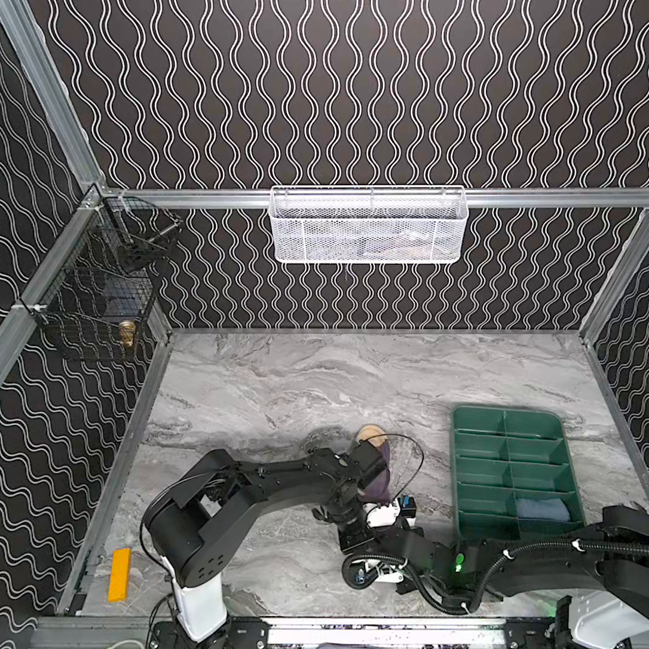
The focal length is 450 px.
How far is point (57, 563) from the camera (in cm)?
83.3
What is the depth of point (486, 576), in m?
0.570
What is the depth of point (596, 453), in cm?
99.9
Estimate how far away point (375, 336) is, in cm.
122.9
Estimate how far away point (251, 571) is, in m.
0.851
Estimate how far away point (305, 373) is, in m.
1.137
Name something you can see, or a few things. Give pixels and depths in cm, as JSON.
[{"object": "black wire basket", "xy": [97, 303], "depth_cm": 94.8}, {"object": "white wire basket", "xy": [304, 223], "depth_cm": 87.2}, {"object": "aluminium frame profile", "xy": [87, 163], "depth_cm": 87.7}, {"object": "yellow block", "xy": [118, 582], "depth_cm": 82.1}, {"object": "brass padlock", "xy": [127, 328], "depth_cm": 83.4}]
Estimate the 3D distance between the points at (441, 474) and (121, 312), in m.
0.728
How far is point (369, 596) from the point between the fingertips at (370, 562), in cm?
5.9
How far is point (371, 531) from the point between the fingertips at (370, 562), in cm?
10.5
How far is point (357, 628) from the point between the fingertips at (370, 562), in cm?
11.3
